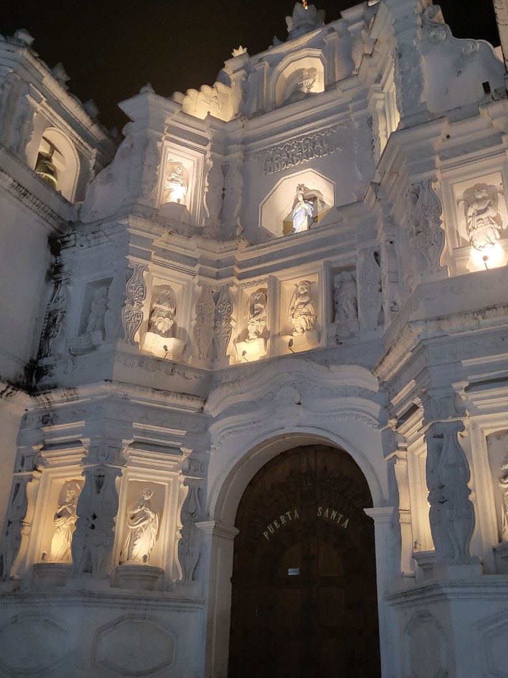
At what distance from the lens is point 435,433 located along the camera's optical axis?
23.8 feet

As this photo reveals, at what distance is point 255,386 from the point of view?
9875 millimetres

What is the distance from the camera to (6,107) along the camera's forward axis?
11.8 m

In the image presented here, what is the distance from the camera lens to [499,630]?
615 centimetres

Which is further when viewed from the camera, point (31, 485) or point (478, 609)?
point (31, 485)

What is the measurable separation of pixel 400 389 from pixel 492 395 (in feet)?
4.43

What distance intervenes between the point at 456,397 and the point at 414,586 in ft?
7.22

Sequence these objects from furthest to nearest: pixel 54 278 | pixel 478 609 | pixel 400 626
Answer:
1. pixel 54 278
2. pixel 400 626
3. pixel 478 609

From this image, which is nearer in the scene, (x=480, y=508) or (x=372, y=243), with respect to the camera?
(x=480, y=508)

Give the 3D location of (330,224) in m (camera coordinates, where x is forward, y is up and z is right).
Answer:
(10.79, 1.92, 1.30)

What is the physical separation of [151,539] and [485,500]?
4.94 metres

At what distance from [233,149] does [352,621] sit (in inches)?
351

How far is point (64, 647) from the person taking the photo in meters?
8.30

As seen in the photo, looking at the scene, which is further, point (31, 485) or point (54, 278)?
point (54, 278)

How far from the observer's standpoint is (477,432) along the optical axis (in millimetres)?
7287

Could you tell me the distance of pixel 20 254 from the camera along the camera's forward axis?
11.2 metres

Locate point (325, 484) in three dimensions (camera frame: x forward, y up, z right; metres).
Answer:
(9.94, -2.29, 1.13)

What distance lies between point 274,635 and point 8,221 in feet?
26.4

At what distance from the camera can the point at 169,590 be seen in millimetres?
9134

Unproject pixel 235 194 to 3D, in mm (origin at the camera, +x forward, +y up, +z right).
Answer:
(12416, 2785, -347)

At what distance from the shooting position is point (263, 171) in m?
12.6

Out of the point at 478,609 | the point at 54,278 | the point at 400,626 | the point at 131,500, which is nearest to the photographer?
the point at 478,609

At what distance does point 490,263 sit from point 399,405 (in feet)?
7.12
